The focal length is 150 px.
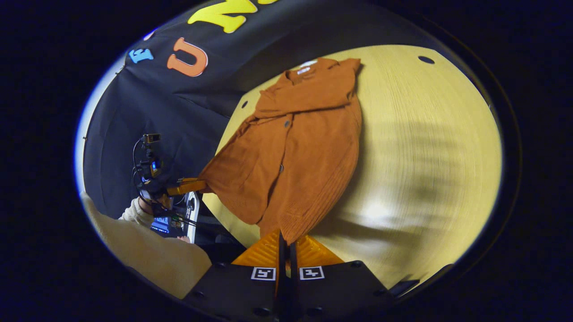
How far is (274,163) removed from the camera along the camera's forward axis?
336 mm

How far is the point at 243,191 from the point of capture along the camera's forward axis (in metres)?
0.365

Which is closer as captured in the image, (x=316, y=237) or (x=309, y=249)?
(x=309, y=249)

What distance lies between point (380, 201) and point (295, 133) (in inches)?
9.67

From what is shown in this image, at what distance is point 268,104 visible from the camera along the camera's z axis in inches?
17.69

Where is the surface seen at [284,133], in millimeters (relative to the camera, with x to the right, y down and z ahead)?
(-6, -89, 353)

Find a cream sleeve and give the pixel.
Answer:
(147,252)

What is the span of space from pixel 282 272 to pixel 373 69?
45.3 centimetres

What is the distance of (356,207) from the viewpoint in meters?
0.193

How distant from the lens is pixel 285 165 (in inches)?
12.25

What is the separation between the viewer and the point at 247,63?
1.562 ft

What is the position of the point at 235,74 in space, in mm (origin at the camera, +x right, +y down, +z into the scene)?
(-266, -524, 570)

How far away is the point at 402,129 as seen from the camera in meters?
0.175

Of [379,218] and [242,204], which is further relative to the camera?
[242,204]

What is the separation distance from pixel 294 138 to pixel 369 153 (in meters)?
0.174

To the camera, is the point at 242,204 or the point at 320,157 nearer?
the point at 320,157

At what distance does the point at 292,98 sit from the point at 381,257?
0.476 m

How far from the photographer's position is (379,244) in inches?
5.66
